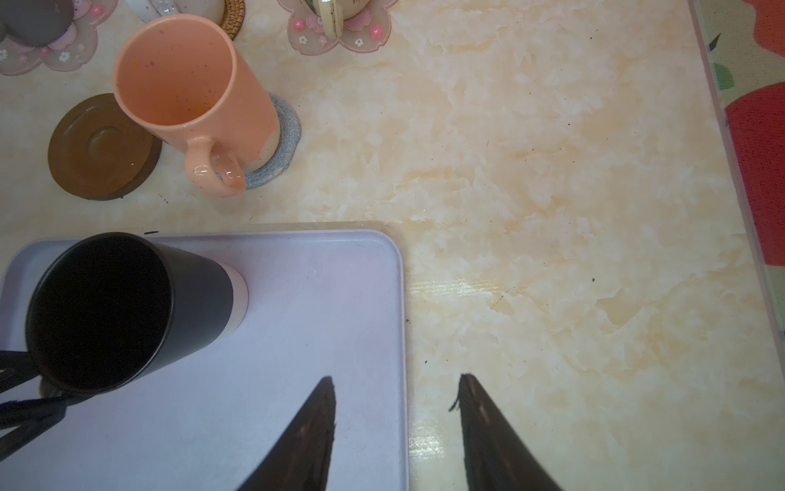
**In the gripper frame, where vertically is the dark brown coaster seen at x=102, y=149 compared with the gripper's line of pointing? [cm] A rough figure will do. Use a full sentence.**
In the gripper's frame, the dark brown coaster seen at x=102, y=149 sits relative to its pointing line, up or down, at 3 cm up.

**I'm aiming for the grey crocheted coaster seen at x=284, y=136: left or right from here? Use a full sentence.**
In the photo, the grey crocheted coaster seen at x=284, y=136 is found to the left of the gripper.

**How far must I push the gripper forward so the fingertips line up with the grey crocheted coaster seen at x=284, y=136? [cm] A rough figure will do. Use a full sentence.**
Looking down the gripper's axis, the fingertips are behind the grey crocheted coaster seen at x=284, y=136 by 24 cm.

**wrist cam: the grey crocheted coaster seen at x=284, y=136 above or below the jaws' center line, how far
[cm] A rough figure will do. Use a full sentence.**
For the arm to point straight at the grey crocheted coaster seen at x=284, y=136, its up/down shift in the gripper's own frame is 4 cm up.

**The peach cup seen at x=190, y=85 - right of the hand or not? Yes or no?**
No

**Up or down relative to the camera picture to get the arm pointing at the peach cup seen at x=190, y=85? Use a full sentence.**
Aiming the end effector at the peach cup seen at x=190, y=85 requires, in the camera image, a move up.

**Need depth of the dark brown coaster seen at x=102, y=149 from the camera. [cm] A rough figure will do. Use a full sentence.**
Judging by eye, the dark brown coaster seen at x=102, y=149 is 29 cm from the camera.

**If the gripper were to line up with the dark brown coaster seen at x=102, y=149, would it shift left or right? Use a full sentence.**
Aligning the TCP with the dark brown coaster seen at x=102, y=149 requires a shift to the left.

